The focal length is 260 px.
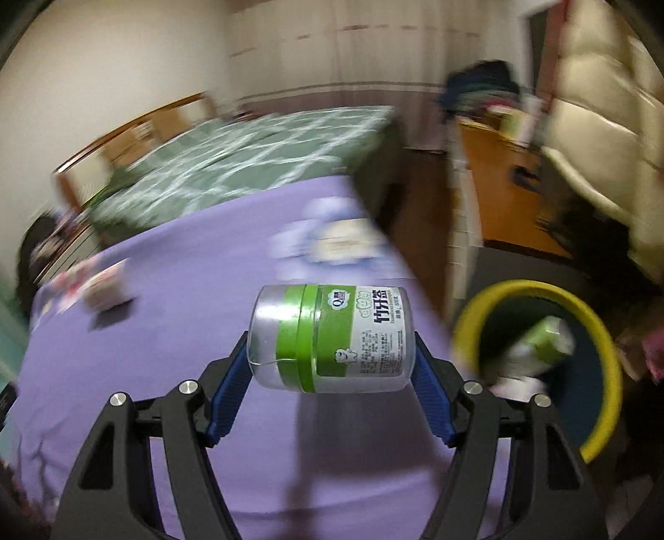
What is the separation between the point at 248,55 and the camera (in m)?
2.292

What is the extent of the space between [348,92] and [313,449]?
3.046m

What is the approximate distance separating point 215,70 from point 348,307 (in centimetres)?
354.1

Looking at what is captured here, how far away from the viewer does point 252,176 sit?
873mm

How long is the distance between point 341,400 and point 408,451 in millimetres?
55

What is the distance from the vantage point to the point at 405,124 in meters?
2.370

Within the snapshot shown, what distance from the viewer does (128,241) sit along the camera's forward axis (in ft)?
0.989

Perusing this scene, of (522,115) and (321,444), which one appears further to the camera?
(522,115)

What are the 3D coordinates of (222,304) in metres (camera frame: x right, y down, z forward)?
(-0.103, 0.032, 0.226)

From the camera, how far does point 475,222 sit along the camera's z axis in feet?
1.976

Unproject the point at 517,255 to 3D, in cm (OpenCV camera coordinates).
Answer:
(43.6, -3.5, 49.4)

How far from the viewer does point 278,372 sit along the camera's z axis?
3.84 inches

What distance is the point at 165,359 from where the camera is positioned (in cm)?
18.4

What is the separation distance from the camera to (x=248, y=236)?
11.34 inches

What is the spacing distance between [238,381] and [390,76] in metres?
2.947

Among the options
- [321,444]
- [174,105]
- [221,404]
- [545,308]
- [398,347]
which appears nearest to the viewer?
[221,404]

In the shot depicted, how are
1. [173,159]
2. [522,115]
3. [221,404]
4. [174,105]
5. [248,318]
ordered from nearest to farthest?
[221,404] → [248,318] → [522,115] → [173,159] → [174,105]

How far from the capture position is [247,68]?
7.954 ft

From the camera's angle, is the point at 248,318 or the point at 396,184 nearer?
the point at 248,318

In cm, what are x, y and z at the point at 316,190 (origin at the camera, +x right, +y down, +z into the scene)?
(-2.0, -10.2, 32.3)

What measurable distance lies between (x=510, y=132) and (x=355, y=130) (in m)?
0.945

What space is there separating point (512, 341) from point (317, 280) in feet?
0.920

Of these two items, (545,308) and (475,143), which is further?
(475,143)
